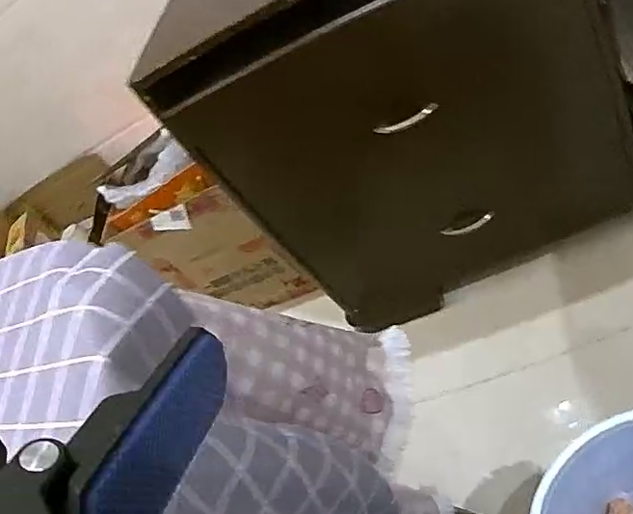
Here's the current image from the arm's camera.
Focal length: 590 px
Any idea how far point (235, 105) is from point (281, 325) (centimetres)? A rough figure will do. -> Somewhere around 35 cm.
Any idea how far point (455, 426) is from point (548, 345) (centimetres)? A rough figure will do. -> Somewhere around 20 cm.
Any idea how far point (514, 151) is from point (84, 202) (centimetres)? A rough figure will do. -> Somewhere around 112 cm.
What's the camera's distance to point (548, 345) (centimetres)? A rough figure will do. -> Depth: 90 cm.
